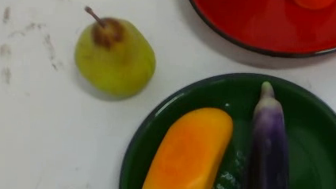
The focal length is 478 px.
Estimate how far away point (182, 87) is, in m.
0.505
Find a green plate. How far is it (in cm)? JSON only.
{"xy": [328, 162], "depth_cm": 45.9}
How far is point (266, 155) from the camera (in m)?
0.426
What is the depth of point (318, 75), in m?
0.503
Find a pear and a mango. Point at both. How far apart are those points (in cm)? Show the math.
Pear: pixel (115, 55), depth ≈ 44.3 cm
Mango: pixel (185, 167), depth ≈ 42.0 cm
Gap in the image plane ≈ 12.2 cm
Depth gap = 44.3 - 42.0 = 2.3 cm
Total distance = √(gap in the image plane² + depth gap²) = √(12.2² + 2.3²) = 12.4 cm
